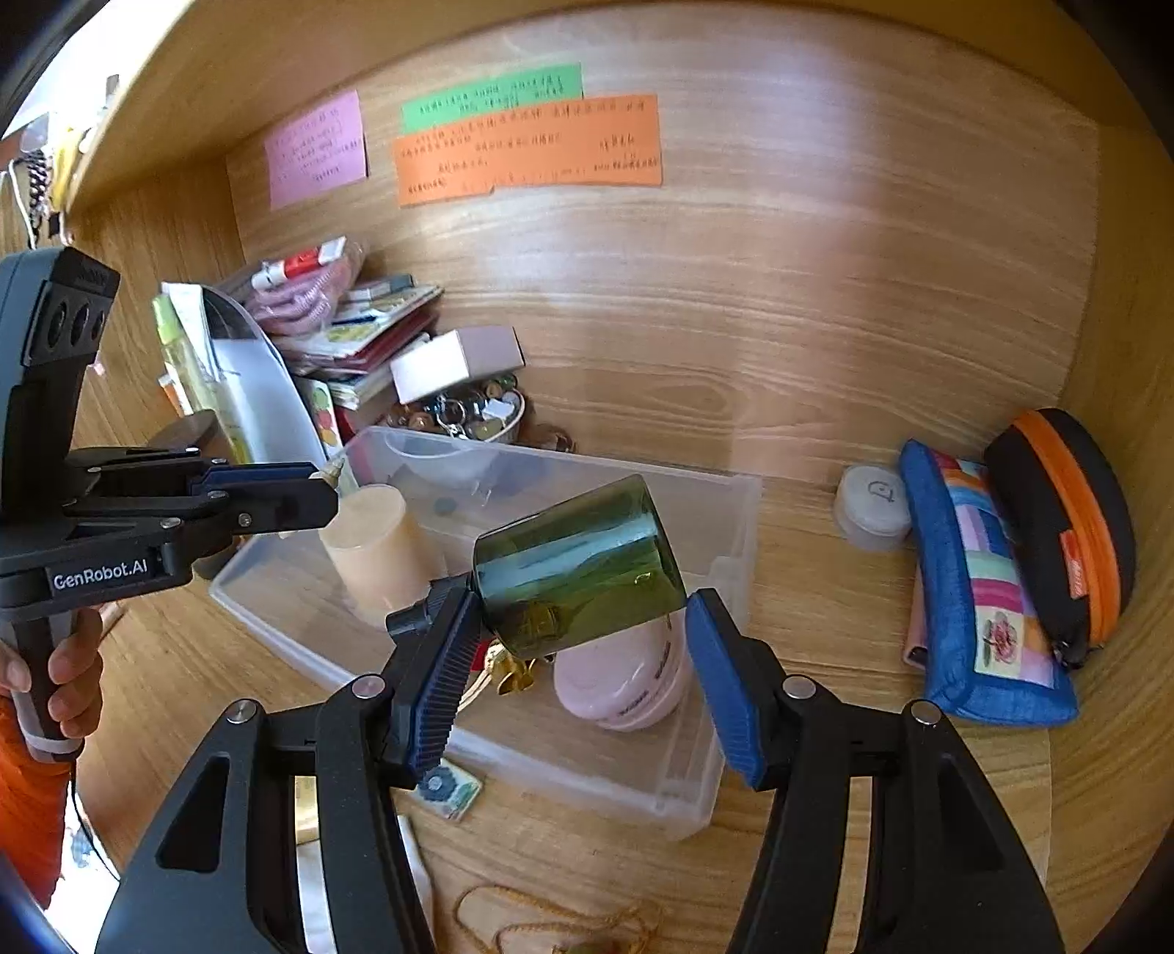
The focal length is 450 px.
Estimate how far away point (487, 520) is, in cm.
31.0
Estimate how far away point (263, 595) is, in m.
0.214
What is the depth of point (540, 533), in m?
0.122
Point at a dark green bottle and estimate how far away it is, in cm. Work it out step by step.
Location: (588, 568)
Edge pixels: (484, 607), (666, 538)
Apparent size = sqrt((666 - 484)**2 + (607 - 538)**2) = 195 px
Physical size ~ 5.2 cm
Depth = focal length * physical size / apparent size = 450 * 5.2 / 195 = 12.0 cm
